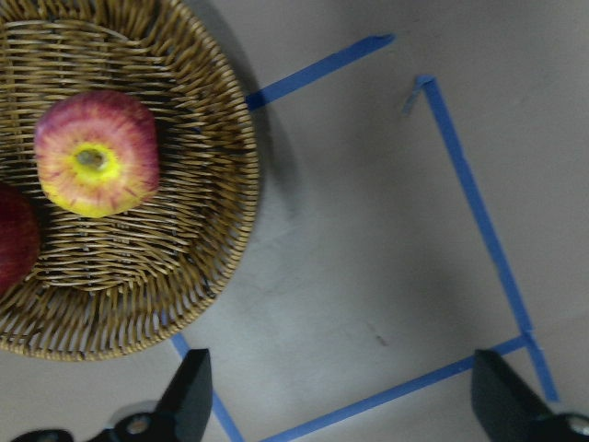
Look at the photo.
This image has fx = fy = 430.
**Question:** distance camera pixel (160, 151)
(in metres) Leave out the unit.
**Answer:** 0.267

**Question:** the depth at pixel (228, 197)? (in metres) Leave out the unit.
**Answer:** 0.271

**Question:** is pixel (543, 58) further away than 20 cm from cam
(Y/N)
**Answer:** Y

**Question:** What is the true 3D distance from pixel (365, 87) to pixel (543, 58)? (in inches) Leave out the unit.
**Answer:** 4.5

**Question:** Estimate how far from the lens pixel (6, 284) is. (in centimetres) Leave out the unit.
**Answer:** 24.3

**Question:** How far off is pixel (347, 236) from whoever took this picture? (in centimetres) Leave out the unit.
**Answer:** 29.0

